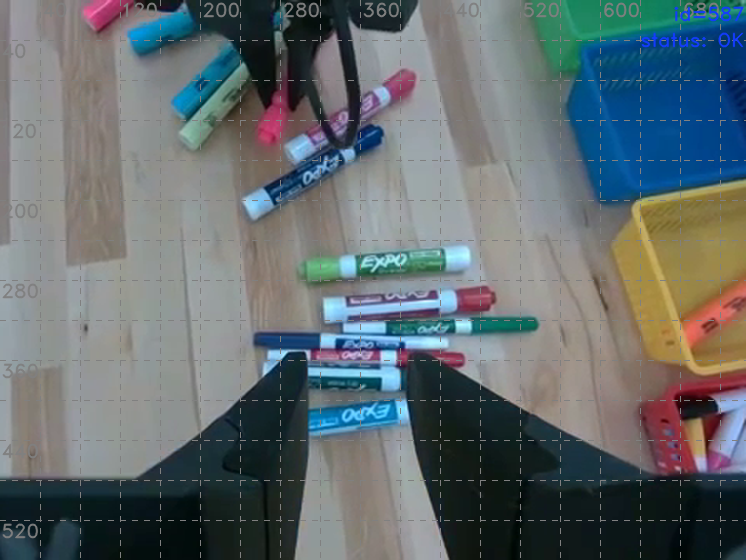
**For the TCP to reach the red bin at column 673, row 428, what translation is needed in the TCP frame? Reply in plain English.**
8.1 inches right, 5.2 inches down and 6.1 inches forward to reach the red bin at column 673, row 428.

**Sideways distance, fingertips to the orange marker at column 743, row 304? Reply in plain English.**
11.2 inches right to line up with the orange marker at column 743, row 304.

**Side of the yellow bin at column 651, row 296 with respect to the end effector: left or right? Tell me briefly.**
I'd say right.

